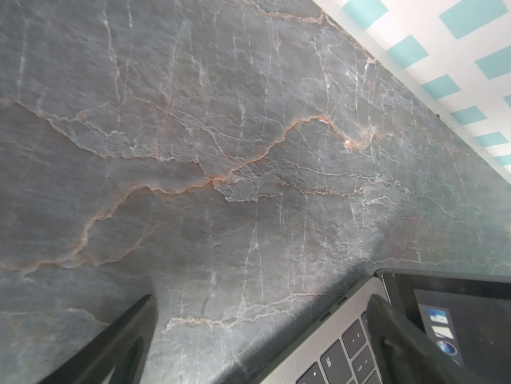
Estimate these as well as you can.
Relative to my fingers, the laptop at (491, 320) is on my right.
The remaining forward travel before the fingers are even with the laptop at (491, 320) is 1 centimetre.
